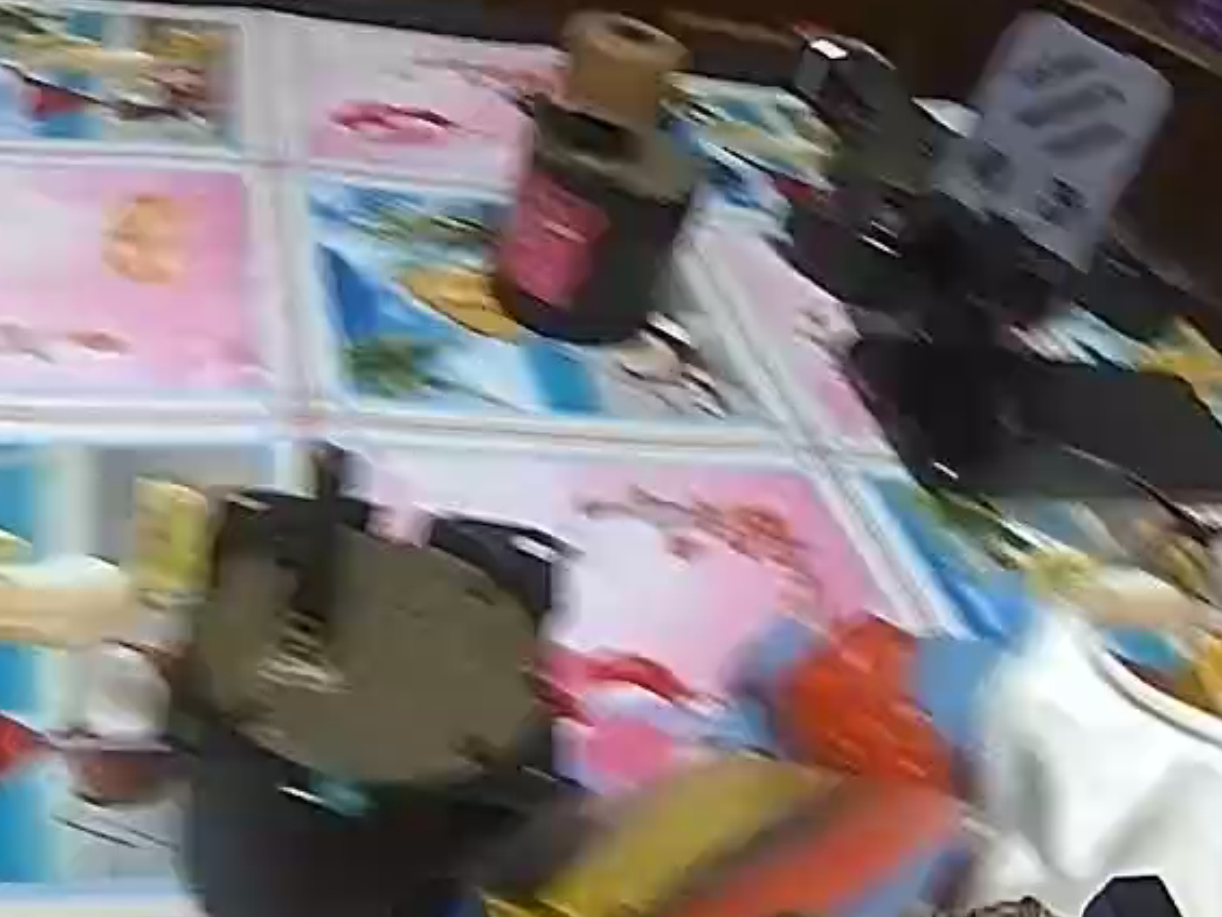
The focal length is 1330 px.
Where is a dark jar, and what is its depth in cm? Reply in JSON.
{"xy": [589, 228], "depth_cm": 37.2}
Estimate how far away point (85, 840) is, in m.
0.212
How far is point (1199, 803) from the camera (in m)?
0.232
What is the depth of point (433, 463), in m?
0.327
